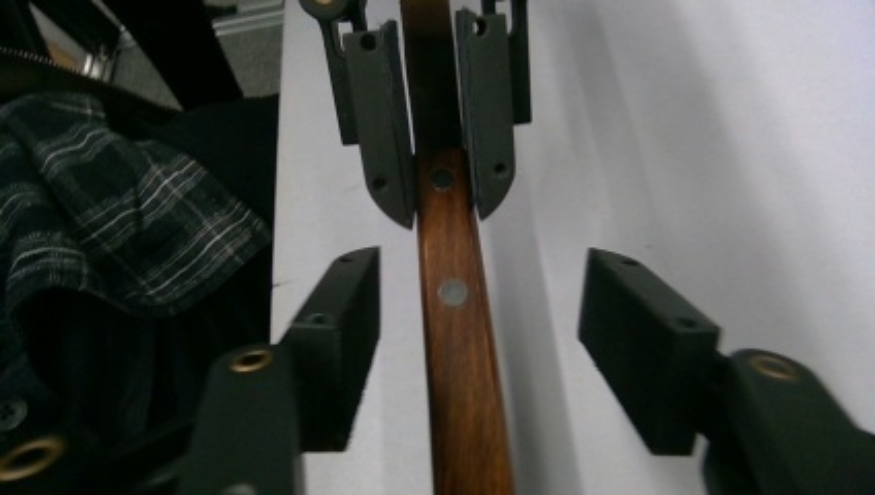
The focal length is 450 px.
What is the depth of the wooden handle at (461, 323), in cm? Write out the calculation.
Real size ~ 1.3 cm
Opposite edges: (426, 327), (490, 321)
Size in the image = sqrt((490 - 426)**2 + (327 - 321)**2) = 64 px
Depth = focal length * real size / size in the image = 450 * 1.3 / 64 = 9.1 cm
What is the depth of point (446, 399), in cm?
8.6
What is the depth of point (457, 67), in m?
0.11
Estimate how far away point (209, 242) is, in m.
0.24
